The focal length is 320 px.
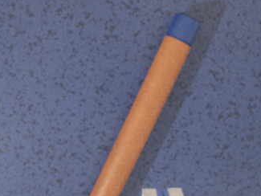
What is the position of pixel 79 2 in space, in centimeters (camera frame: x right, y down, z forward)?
(-2.9, -5.5, 17.7)

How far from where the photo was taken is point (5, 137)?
7.26 inches

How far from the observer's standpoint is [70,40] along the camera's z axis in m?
0.18

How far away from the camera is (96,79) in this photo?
183 mm

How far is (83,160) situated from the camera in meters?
0.19

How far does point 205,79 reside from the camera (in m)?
0.19

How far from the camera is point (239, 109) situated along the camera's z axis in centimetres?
19.0

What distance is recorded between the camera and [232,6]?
18.1 cm

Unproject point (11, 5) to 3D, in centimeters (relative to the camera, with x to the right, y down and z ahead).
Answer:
(-7.1, -5.5, 17.4)

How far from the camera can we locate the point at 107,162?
17.9 centimetres

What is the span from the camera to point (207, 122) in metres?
0.19
